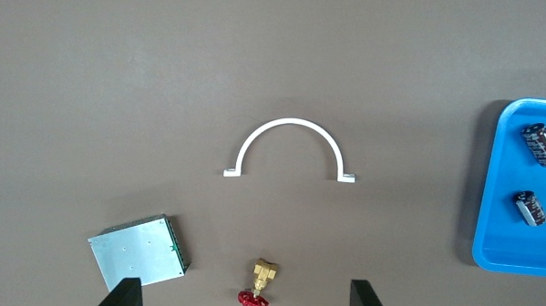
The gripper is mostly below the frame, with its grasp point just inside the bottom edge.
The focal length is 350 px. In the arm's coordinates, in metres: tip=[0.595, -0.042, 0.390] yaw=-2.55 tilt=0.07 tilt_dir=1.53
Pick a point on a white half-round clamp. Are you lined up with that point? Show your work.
White half-round clamp: at (343, 177)
Going straight down, the gripper lands at: (271, 168)
Gap right in the image ≈ 0.106 m
Gap up in the image ≈ -0.010 m
Image right, in the arm's axes = (cos(yaw), sin(yaw)) = (cos(-2.55), sin(-2.55)) = (-0.830, -0.558)
Image up, in the arm's axes = (-sin(yaw), cos(yaw)) = (0.558, -0.830)
Move = gap right · image right + gap up · image up = 0.106 · (-0.830, -0.558) + (-0.010) · (0.558, -0.830) = (-0.094, -0.051) m
Target = tip + move = (0.595, -0.042) + (-0.094, -0.051) = (0.501, -0.093) m
Length of the move = √((-0.094)² + (-0.051)²) = 0.107 m
Lined up (within 0.02 m)? 0.107 ≥ 0.02, so no
